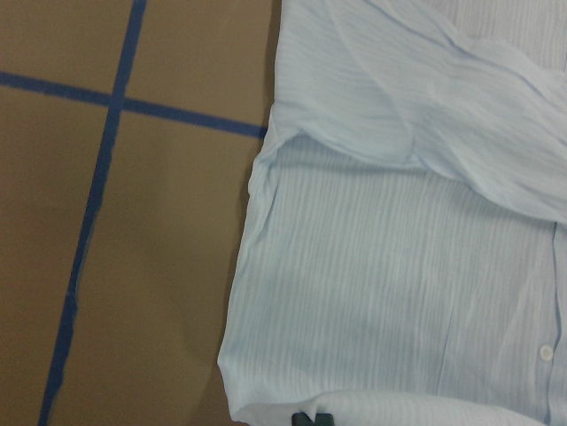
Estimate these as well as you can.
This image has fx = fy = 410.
The point at x=273, y=325 lies at roughly 29.5cm from the camera.
In camera coordinates, the point at x=524, y=232 has a depth of 34.4cm.
The point at x=215, y=204 has a depth from the camera of 29.9cm.
Seen from the camera, the point at x=387, y=160 lies at a depth of 31.6cm.
The distance separating the point at x=273, y=325 and the point at x=343, y=39 is roughly 23.3cm.
The z-distance from the camera to the point at x=497, y=308 is 33.0cm.
The picture puts the point at x=536, y=137 at a depth of 34.2cm.
The point at x=524, y=232 lies at a distance from the point at x=215, y=204 of about 25.6cm.
